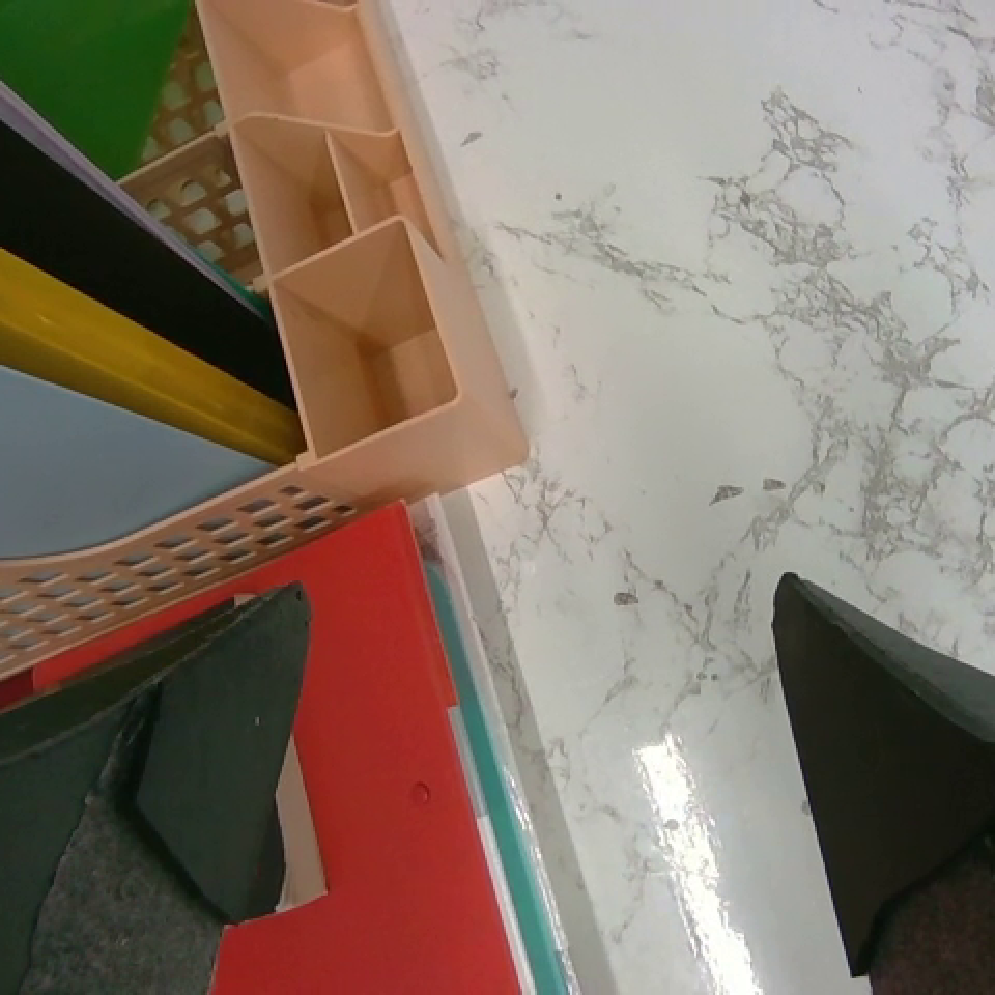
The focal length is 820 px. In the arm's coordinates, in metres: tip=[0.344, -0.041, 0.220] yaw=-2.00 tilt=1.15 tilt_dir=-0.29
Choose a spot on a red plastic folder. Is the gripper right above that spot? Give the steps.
Red plastic folder: at (407, 921)
Where the gripper would land: (682, 660)
Error right in the image ≈ -0.105 m
Error up in the image ≈ -0.098 m
Image right, in the arm's axes = (cos(yaw), sin(yaw)) = (cos(-2.00), sin(-2.00)) = (-0.416, -0.909)
Image up, in the arm's axes = (-sin(yaw), cos(yaw)) = (0.909, -0.416)
Move = error right * image right + error up * image up = -0.105 * (-0.416, -0.909) + (-0.098) * (0.909, -0.416) = (-0.045, 0.136) m
New position = tip + move = (0.344, -0.041) + (-0.045, 0.136) = (0.299, 0.095) m
Distance to move = sqrt((-0.045)^2 + 0.136^2) = 0.143 m
Lined up (within 0.02 m)? 0.143 >= 0.02, so no
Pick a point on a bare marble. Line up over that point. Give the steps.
Bare marble: at (836, 270)
Where the gripper would land: (682, 660)
Error right in the image ≈ 0.075 m
Error up in the image ≈ 0.167 m
Image right, in the arm's axes = (cos(yaw), sin(yaw)) = (cos(-2.00), sin(-2.00)) = (-0.416, -0.909)
Image up, in the arm's axes = (-sin(yaw), cos(yaw)) = (0.909, -0.416)
Move = error right * image right + error up * image up = 0.075 * (-0.416, -0.909) + 0.167 * (0.909, -0.416) = (0.121, -0.138) m
New position = tip + move = (0.344, -0.041) + (0.121, -0.138) = (0.465, -0.179) m
Distance to move = sqrt(0.121^2 + (-0.138)^2) = 0.184 m
Lined up already (within 0.02 m)? 0.184 >= 0.02, so no
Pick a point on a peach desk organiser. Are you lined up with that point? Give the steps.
Peach desk organiser: at (384, 330)
Where the gripper would land: (682, 660)
Error right in the image ≈ -0.132 m
Error up in the image ≈ 0.155 m
Image right, in the arm's axes = (cos(yaw), sin(yaw)) = (cos(-2.00), sin(-2.00)) = (-0.416, -0.909)
Image up, in the arm's axes = (-sin(yaw), cos(yaw)) = (0.909, -0.416)
Move = error right * image right + error up * image up = -0.132 * (-0.416, -0.909) + 0.155 * (0.909, -0.416) = (0.196, 0.056) m
New position = tip + move = (0.344, -0.041) + (0.196, 0.056) = (0.540, 0.015) m
Distance to move = sqrt(0.196^2 + 0.056^2) = 0.204 m
Lined up (within 0.02 m)? 0.204 >= 0.02, so no
